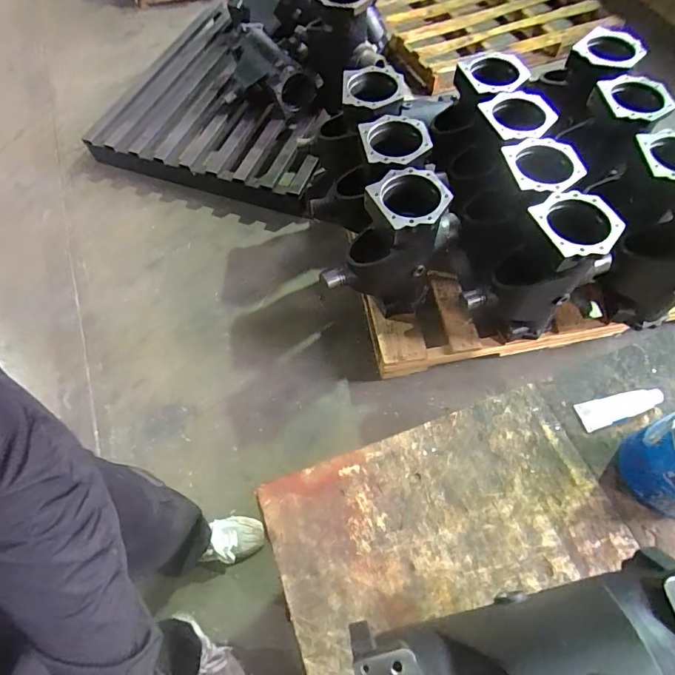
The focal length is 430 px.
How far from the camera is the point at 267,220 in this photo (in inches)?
68.17

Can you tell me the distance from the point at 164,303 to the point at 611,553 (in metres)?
1.482

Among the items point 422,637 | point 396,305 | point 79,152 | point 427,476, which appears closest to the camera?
point 422,637

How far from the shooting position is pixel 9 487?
278 millimetres

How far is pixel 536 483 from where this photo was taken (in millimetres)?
760

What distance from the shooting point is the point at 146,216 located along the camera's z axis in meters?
1.809

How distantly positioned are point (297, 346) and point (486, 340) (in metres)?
0.611

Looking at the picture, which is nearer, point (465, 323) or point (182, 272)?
point (465, 323)

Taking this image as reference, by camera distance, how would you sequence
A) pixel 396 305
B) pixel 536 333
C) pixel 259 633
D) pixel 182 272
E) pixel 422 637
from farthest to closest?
pixel 182 272 > pixel 396 305 > pixel 536 333 > pixel 259 633 > pixel 422 637

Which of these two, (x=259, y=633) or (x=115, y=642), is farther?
(x=259, y=633)

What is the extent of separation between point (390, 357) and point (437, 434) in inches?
19.85

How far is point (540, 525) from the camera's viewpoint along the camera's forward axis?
28.74 inches

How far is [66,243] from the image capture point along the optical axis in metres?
1.689

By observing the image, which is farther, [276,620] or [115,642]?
[276,620]

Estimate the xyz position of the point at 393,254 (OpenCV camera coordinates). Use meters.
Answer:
(0.144, -0.215, 1.111)

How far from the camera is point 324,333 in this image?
146.1cm

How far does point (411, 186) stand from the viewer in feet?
3.513

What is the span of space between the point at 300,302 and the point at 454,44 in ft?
4.171

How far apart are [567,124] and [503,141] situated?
13.72 inches

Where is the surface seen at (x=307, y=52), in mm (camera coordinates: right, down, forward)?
(-130, -1240, 1867)

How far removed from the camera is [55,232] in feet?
5.715

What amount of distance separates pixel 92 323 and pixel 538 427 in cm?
147.6

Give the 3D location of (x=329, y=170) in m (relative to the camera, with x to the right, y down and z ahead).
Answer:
(-0.029, -0.616, 1.587)
